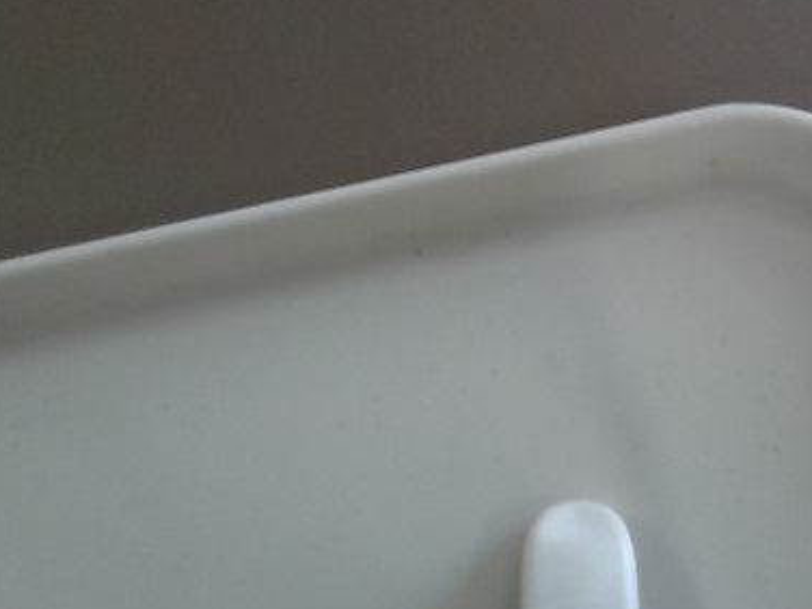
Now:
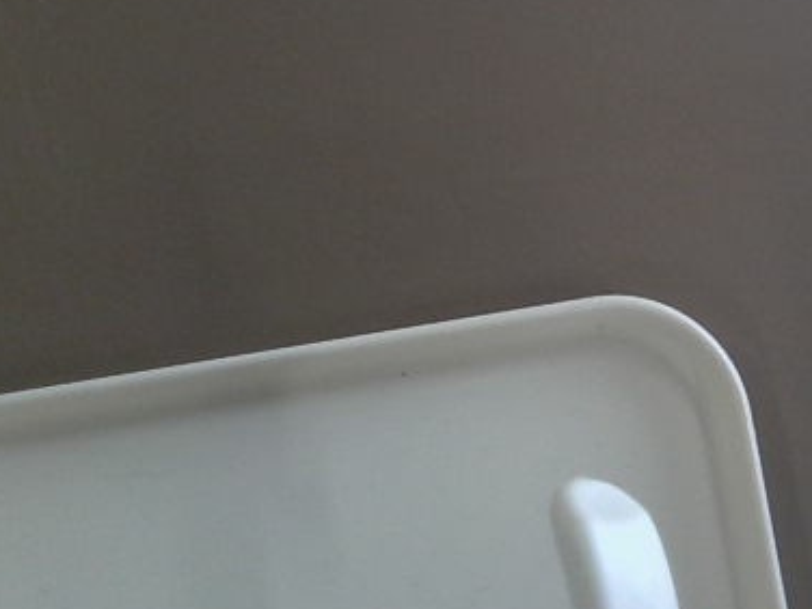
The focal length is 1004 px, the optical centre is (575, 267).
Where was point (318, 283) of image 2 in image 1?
[280, 125]
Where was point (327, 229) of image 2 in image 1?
[289, 46]
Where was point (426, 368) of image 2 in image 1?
[449, 238]
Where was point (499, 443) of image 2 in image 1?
[569, 346]
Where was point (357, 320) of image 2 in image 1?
[341, 176]
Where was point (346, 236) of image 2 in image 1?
[318, 54]
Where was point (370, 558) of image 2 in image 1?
[380, 533]
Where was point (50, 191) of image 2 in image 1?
out of view
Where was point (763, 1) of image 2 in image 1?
out of view
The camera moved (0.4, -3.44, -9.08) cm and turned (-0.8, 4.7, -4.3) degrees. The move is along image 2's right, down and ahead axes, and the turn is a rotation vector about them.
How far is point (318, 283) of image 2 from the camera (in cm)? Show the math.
Match in image 1: (280, 125)
Lens distortion: small
Corrected for the turn = (280, 125) rotated by (0.8, -4.7, 4.3) degrees = (200, 81)
Shift in y = 81 − 283 = -202 px
Pixels from centre = 81 − 267 = -186 px
Depth = (focal length × move down − pixels from centre × move ahead) ÷ shift = (1004 × (-3.44) − (-186) × (-9.08)) ÷ (-202) = (-3453.76 − 1688.88) ÷ (-202) = -5142.64 ÷ (-202) = 25.5 cm
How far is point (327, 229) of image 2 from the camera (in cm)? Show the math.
Match in image 1: (289, 46)
Lens distortion: small
Corrected for the turn = (289, 46) rotated by (0.8, -4.7, 4.3) degrees = (215, 0)
Shift in y = 0 − 229 = -229 px
Pixels from centre = 0 − 267 = -267 px
Depth = (focal length × move down − pixels from centre × move ahead) ÷ shift = (1004 × (-3.44) − (-267) × (-9.08)) ÷ (-229) = (-3453.76 − 2424.36) ÷ (-229) = -5878.12 ÷ (-229) = 25.7 cm
